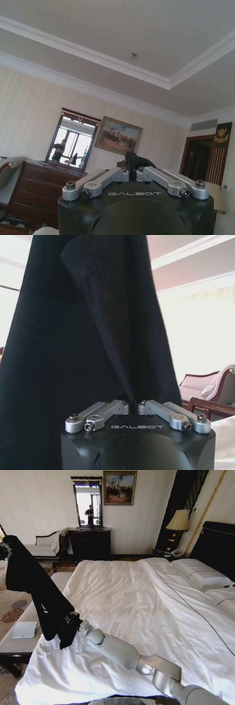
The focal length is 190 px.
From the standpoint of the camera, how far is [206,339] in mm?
3543

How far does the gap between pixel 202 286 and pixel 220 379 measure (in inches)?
78.85

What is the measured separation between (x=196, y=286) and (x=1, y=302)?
13.830ft

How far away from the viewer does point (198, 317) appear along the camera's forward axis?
370.3 centimetres

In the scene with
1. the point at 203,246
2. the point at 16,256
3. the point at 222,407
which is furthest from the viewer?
the point at 16,256

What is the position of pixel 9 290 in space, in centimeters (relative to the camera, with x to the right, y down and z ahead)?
(-248.0, -143.2, 446.4)

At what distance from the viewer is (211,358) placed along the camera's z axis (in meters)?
3.456

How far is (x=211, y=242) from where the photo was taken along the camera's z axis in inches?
101.15

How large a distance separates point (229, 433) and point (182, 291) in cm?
382.2

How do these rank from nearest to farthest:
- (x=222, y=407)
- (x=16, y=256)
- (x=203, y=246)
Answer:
(x=222, y=407) → (x=203, y=246) → (x=16, y=256)

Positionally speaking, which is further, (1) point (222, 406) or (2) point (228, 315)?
(2) point (228, 315)

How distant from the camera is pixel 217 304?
11.277 feet

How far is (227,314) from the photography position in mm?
3285

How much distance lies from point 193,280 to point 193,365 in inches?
65.68

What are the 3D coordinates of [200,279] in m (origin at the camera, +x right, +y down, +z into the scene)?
(1.592, -1.405, 3.660)

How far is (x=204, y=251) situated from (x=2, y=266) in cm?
332.2

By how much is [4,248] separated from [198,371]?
3.921 m

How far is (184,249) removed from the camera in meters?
2.860

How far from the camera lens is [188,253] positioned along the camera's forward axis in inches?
111.52

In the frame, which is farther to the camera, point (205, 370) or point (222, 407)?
point (205, 370)

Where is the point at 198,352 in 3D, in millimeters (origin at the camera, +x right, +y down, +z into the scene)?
(1554, -4, 3664)

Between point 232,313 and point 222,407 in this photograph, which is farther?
point 232,313

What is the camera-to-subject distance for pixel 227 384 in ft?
8.505
